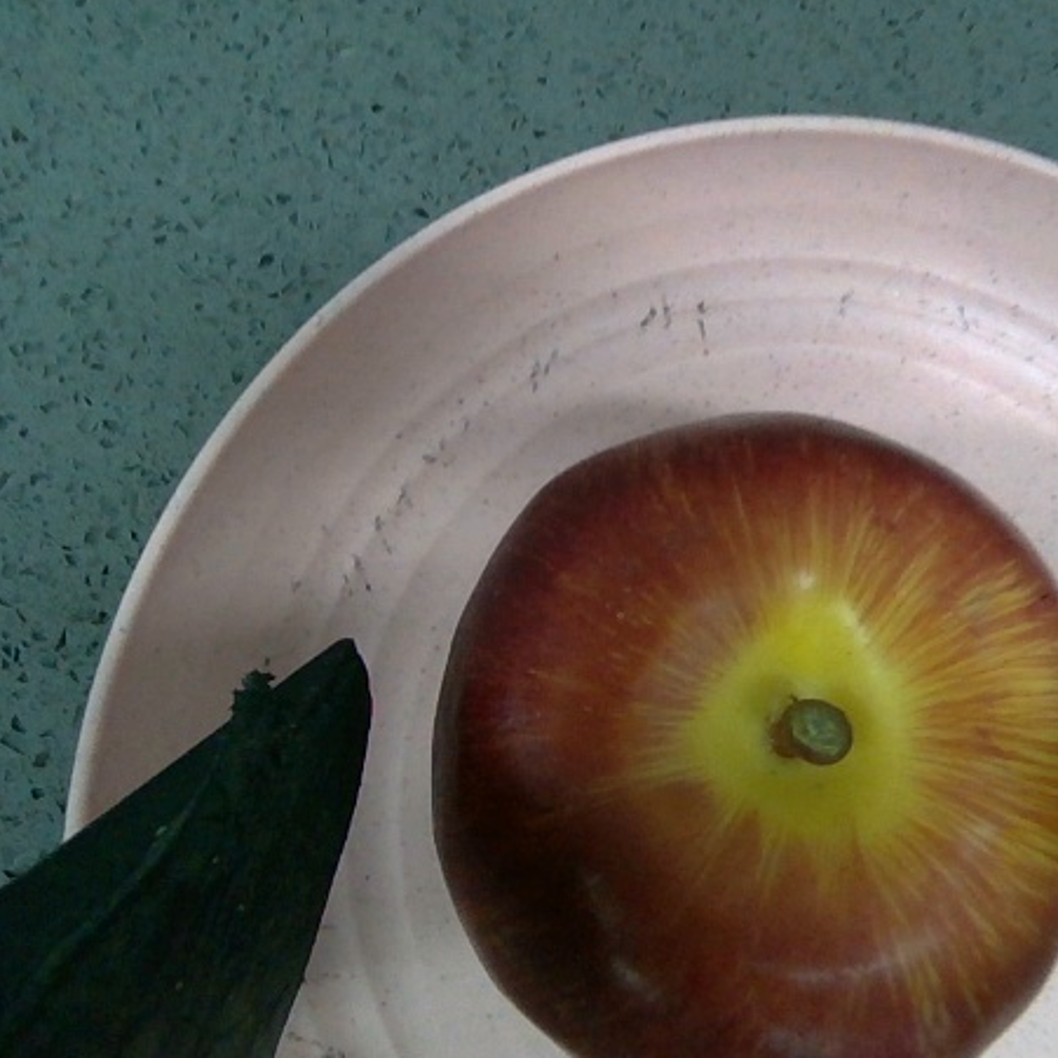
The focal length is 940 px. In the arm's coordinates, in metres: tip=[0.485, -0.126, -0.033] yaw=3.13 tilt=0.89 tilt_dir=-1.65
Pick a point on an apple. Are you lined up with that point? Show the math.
Apple: at (763, 747)
Going straight down, the gripper lands at: (759, 679)
Offset right in the image ≈ -0.002 m
Offset up in the image ≈ -0.008 m
Image right, in the arm's axes = (cos(yaw), sin(yaw)) = (cos(3.13), sin(3.13)) = (-1.000, 0.012)
Image up, in the arm's axes = (-sin(yaw), cos(yaw)) = (-0.012, -1.000)
Move = offset right × image right + offset up × image up = -0.002 × (-1.000, 0.012) + (-0.008) × (-0.012, -1.000) = (0.002, 0.008) m
Target = tip + move = (0.485, -0.126) + (0.002, 0.008) = (0.487, -0.118) m
Length of the move = √(0.002² + 0.008²) = 0.008 m
Lined up (within 0.02 m)? 0.008 < 0.02, so yes
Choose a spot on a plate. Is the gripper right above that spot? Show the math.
Plate: at (939, 289)
Going straight down, the gripper lands at: (759, 679)
Offset right in the image ≈ 0.044 m
Offset up in the image ≈ 0.082 m
Image right, in the arm's axes = (cos(yaw), sin(yaw)) = (cos(3.13), sin(3.13)) = (-1.000, 0.012)
Image up, in the arm's axes = (-sin(yaw), cos(yaw)) = (-0.012, -1.000)
Move = offset right × image right + offset up × image up = 0.044 × (-1.000, 0.012) + 0.082 × (-0.012, -1.000) = (-0.045, -0.081) m
Target = tip + move = (0.485, -0.126) + (-0.045, -0.081) = (0.440, -0.207) m
Length of the move = √((-0.045)² + (-0.081)²) = 0.093 m
Lined up (within 0.02 m)? 0.093 ≥ 0.02, so no
